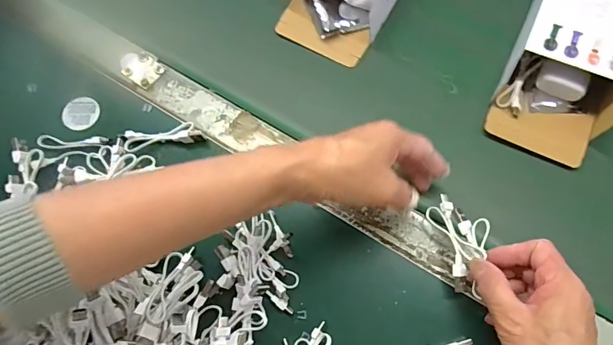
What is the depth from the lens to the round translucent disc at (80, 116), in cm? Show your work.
Edge pixels: (61, 114), (100, 114)
True span across the view ~ 3.8 cm
Span in the image = 100 - 61 = 39 px
Focal length ~ 410 px
Distance = focal length * true span / span in the image = 410 * 3.8 / 39 = 39.9 cm
